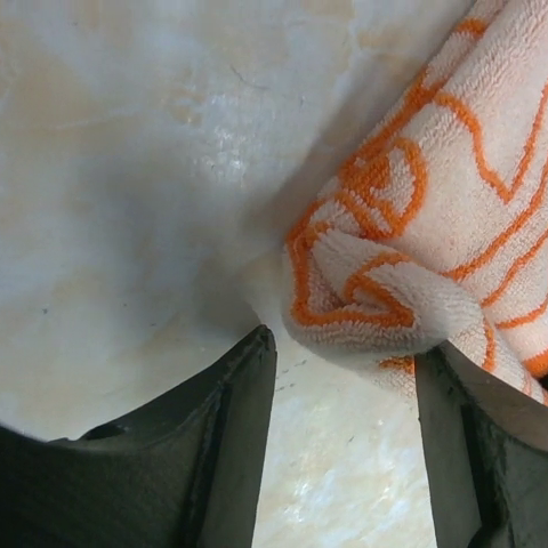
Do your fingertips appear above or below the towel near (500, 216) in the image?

below

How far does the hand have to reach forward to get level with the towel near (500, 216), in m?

around 0.036 metres

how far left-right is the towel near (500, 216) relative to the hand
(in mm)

right 51 millimetres

